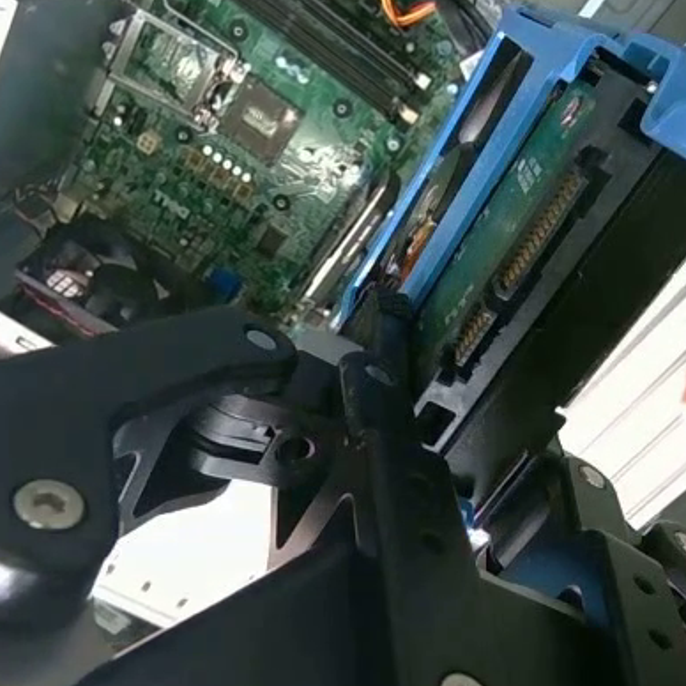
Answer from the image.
Tell me how wide the processor chip seen at (260,122) is.
=> 0.041 m
Give me the depth of the processor chip seen at (260,122).
=> 0.445 m
